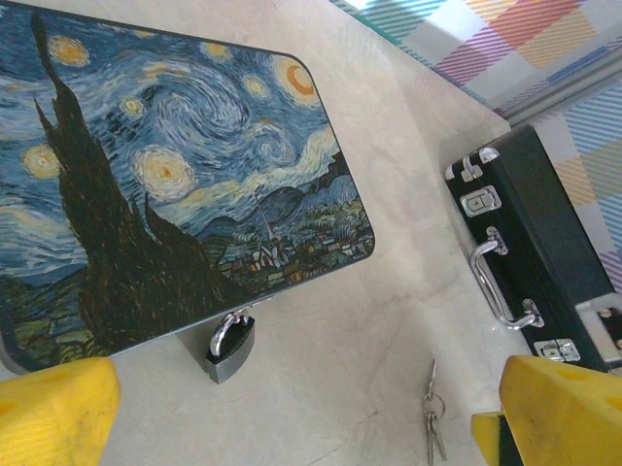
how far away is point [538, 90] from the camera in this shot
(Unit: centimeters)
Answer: About 68.9cm
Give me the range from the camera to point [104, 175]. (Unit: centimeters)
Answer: About 13.4cm
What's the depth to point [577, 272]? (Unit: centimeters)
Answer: About 46.8cm
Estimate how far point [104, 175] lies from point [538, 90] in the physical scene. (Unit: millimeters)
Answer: About 783mm
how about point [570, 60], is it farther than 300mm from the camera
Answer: Yes
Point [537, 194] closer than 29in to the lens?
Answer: Yes
